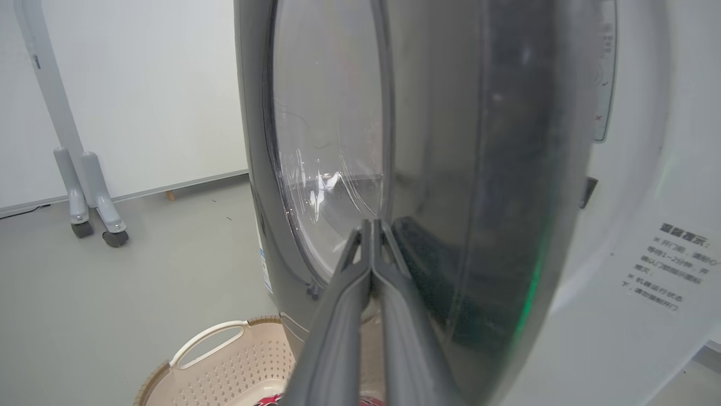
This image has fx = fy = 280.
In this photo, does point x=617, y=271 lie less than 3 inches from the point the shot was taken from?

no

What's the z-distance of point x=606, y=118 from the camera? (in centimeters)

17.0 centimeters

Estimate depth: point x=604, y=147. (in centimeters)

17.9 centimeters

